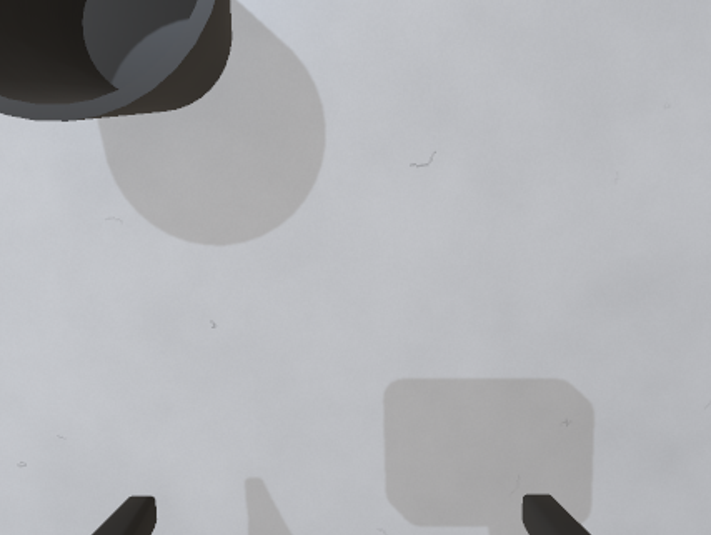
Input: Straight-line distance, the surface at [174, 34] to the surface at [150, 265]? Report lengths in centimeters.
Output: About 6.9 cm apart.
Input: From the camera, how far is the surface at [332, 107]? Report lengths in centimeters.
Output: It's roughly 19.5 cm from the lens.
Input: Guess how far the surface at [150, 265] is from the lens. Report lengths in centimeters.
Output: About 19.8 cm.
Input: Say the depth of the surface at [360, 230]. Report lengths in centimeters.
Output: About 20.0 cm.
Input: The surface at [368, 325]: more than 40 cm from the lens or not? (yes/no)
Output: no
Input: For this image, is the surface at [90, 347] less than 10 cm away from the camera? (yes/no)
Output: no
